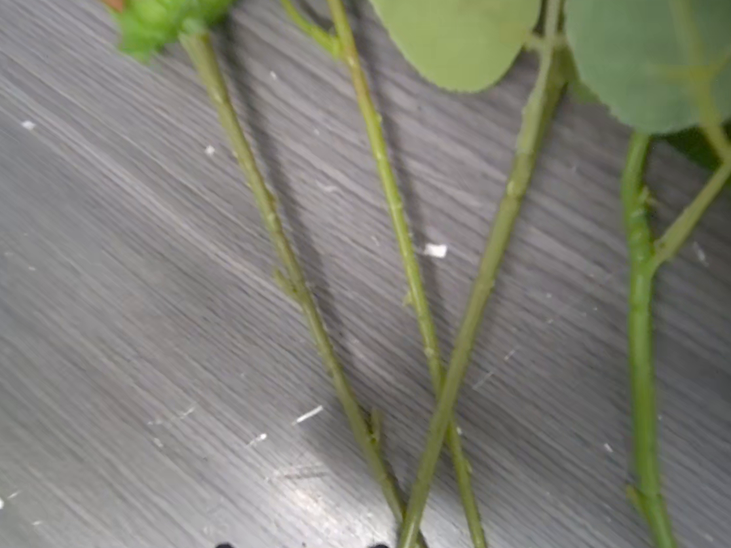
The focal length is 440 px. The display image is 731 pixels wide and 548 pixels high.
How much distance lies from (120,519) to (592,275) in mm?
164

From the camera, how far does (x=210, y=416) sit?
0.440ft

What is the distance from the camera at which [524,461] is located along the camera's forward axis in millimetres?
124

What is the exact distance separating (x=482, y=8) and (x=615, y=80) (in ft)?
0.107

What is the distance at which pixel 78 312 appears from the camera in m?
0.140

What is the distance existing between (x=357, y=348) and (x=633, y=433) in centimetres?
7.4

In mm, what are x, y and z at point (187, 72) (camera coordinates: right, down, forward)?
(-57, -59, 137)

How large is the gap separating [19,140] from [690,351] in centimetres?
21.2

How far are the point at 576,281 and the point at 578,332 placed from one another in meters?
0.012

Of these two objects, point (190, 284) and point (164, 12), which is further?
point (190, 284)

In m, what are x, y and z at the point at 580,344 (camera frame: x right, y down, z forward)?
(0.055, 0.018, 0.123)

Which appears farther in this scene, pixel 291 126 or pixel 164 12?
pixel 291 126

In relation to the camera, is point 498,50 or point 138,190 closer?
point 498,50

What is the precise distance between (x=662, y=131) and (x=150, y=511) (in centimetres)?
17.0

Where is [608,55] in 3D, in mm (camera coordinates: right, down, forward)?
(47, -40, 100)

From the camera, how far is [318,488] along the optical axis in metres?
0.130

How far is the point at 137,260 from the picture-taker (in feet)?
0.452

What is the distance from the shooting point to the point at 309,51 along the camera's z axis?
0.434ft

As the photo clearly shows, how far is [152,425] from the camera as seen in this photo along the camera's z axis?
0.136m

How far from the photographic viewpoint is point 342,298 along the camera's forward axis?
5.12 inches

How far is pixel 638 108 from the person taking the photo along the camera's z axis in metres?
0.100
